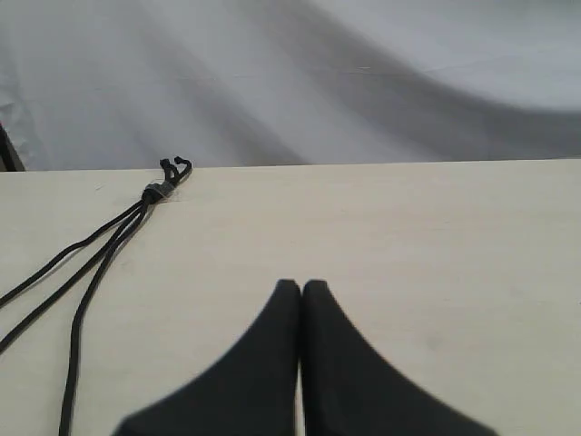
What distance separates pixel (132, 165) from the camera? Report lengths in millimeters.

Around 1235 mm.

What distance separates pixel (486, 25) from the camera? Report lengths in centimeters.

Around 88.6 cm.

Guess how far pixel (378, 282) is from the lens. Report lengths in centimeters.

Around 45.3 cm.

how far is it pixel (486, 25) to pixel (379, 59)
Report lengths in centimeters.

Around 21.3 cm.

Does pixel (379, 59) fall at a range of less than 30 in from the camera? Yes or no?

No.

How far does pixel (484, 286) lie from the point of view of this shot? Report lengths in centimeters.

Around 43.5 cm.

